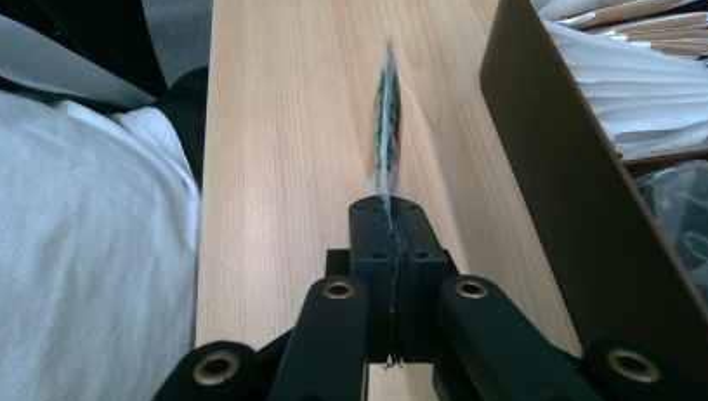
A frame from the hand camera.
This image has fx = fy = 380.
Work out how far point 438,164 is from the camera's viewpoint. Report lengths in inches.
7.5
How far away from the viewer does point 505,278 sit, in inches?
6.3
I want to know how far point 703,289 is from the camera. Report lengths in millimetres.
104
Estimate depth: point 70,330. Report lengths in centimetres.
15.1
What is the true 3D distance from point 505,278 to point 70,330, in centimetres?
18.1
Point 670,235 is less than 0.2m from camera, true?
Yes.
